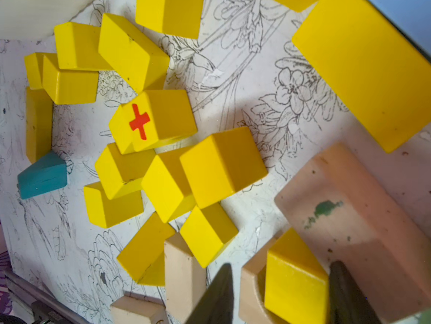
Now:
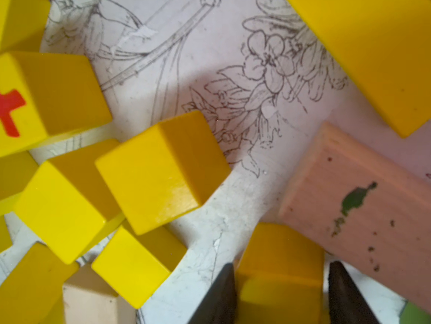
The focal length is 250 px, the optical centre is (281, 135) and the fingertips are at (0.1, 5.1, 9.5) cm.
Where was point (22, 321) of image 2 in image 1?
[142, 261]
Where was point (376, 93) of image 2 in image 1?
[361, 115]
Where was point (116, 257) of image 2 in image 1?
[193, 228]
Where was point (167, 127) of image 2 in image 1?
[217, 137]
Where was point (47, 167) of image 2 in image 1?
[157, 159]
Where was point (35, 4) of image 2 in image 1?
[162, 60]
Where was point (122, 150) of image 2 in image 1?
[192, 151]
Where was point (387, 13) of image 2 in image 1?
[366, 51]
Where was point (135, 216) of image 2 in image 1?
[198, 196]
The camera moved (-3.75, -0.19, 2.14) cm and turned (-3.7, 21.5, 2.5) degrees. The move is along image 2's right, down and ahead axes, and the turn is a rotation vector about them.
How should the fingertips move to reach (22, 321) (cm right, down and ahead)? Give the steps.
Same point in image 1: (142, 261)
Lens distortion: small
Corrected for the turn = (142, 261) rotated by (3.7, -21.5, -2.5) degrees = (-4, 292)
Parallax in y = 292 - 321 = -29 px
Pixels from centre = 292 - 135 = 157 px
Depth = (focal length * move down - pixels from centre * move ahead) / parallax = (250 * (-0.19) - 157 * 2.14) / (-29) = (-47.5 - 335.98) / (-29) = -383.48 / (-29) = 13.2 cm
Right of the camera ~ -13.7 cm
Down from the camera ~ 9.2 cm
Offset = (right, down, depth) - fingertips = (-13.7, 9.2, 13.2) - (0.1, 5.1, 9.5) = (-13.8, 4.1, 3.7) cm
Between the fingers? no
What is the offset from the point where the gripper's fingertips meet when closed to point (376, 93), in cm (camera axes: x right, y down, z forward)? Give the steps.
Same point in image 1: (361, 115)
Lens distortion: small
Corrected for the turn = (361, 115) rotated by (3.7, -21.5, -2.5) degrees = (264, 98)
Parallax in x = 264 - 376 = -112 px
Pixels from centre = 264 - 281 = -17 px
Depth = (focal length * move right - pixels from centre * move ahead) / parallax = (250 * (-3.75) - (-17) * 2.14) / (-112) = (-937.5 - (-36.38)) / (-112) = -901.12 / (-112) = 8.0 cm
Right of the camera = (x - centre x) * depth / focal length = (376 - 281) * 8.0 / 250 = 3.0 cm
Down from the camera = (y - centre y) * depth / focal length = (93 - 135) * 8.0 / 250 = -1.3 cm
Offset = (right, down, depth) - fingertips = (3.0, -1.3, 8.0) - (0.1, 5.1, 9.5) = (2.9, -6.4, -1.5) cm
Between the fingers? no
